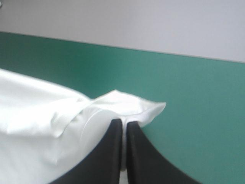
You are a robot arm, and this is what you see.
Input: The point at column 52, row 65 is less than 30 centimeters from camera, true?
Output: No.
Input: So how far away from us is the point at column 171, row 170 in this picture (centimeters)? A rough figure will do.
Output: The point at column 171, row 170 sits about 7 centimeters away.
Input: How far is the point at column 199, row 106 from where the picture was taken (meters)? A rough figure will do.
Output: 0.48 meters.
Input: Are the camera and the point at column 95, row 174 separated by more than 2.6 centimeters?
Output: Yes.
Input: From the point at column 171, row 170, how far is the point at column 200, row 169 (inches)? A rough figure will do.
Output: approx 16 inches
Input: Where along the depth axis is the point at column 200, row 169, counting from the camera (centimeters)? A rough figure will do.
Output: About 41 centimeters.
